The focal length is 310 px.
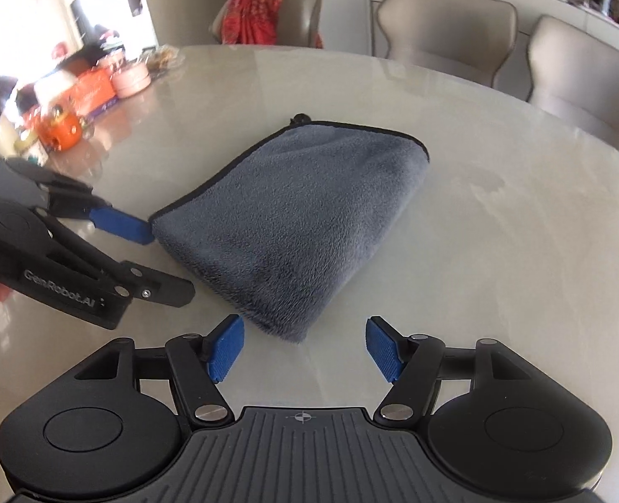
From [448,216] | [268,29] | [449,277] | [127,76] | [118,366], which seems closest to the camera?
[118,366]

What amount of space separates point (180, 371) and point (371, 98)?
1.248 ft

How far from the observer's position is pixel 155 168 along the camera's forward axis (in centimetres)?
31.6

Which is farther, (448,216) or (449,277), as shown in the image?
(448,216)

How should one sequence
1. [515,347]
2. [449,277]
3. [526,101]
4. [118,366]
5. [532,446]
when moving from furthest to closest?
[526,101]
[449,277]
[515,347]
[118,366]
[532,446]

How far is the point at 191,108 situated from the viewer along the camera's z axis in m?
0.407

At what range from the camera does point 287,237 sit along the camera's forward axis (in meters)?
0.198

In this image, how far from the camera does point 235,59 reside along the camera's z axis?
0.547m

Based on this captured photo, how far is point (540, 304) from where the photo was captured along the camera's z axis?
17.0cm

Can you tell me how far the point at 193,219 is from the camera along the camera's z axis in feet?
0.715

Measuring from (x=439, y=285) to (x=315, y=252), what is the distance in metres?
0.084

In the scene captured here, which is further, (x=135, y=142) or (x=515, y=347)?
(x=135, y=142)

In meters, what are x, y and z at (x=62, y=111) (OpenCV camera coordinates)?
(-0.423, -0.241, 0.371)

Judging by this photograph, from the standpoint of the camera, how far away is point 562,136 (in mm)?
291

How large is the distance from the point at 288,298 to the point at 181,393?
0.108 m

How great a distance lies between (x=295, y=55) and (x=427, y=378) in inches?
23.60

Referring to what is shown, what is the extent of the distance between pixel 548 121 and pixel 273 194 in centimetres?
39.4

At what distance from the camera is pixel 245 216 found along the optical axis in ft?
0.707

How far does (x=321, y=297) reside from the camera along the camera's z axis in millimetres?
173

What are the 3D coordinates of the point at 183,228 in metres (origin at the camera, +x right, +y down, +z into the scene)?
(-0.090, -0.016, 0.212)

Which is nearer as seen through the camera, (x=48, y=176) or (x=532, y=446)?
(x=532, y=446)

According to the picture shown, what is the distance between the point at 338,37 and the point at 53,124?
1212mm

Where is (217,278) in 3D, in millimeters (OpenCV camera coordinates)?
(-57, 17, 187)
